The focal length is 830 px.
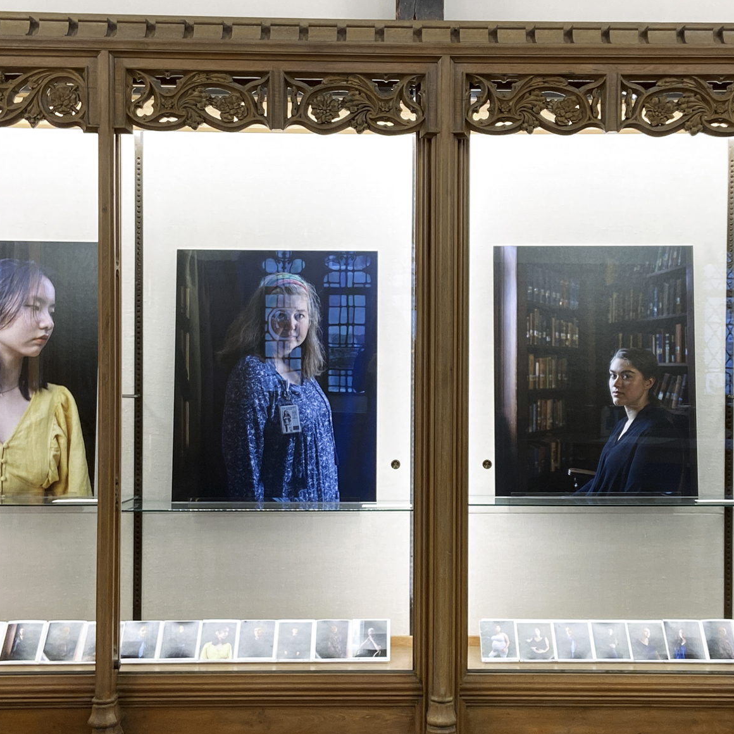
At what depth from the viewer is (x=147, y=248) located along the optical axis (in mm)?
2636

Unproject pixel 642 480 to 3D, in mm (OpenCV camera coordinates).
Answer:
(879, 362, 2602)

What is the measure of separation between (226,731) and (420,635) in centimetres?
67

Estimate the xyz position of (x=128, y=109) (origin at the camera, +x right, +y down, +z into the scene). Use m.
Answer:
(-0.69, -0.75, 2.48)

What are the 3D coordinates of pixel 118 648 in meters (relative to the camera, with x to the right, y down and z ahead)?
(-0.74, 0.85, 2.54)

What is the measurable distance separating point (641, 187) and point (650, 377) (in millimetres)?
600

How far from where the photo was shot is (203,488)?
8.68 feet

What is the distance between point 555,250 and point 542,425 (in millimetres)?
552

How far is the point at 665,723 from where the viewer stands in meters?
2.50

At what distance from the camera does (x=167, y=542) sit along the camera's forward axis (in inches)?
105

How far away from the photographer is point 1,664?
2634 mm

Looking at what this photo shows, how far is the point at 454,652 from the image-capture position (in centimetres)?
248

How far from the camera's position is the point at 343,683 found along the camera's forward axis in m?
2.55

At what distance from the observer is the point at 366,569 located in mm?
2638

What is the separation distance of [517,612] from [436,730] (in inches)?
17.1

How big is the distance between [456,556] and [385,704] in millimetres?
518

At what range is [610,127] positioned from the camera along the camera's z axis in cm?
242

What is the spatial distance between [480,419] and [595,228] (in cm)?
70
